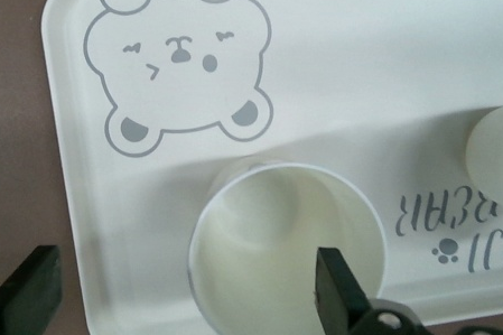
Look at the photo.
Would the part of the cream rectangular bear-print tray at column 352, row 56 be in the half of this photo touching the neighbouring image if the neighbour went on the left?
no

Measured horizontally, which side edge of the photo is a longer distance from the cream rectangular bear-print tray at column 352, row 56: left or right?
left

